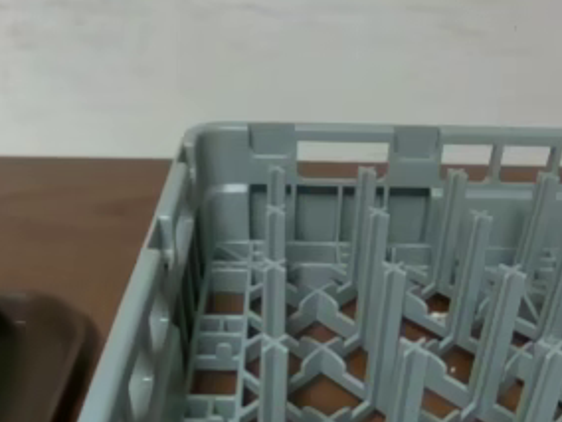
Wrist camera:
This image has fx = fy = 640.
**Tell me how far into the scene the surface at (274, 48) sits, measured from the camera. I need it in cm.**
57.3 centimeters

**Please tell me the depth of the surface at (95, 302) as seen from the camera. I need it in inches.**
16.2 inches

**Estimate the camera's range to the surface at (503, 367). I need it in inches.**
12.3 inches

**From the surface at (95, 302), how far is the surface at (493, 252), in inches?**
10.5 inches

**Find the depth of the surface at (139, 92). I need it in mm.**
591 millimeters

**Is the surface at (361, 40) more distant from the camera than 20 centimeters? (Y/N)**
Y

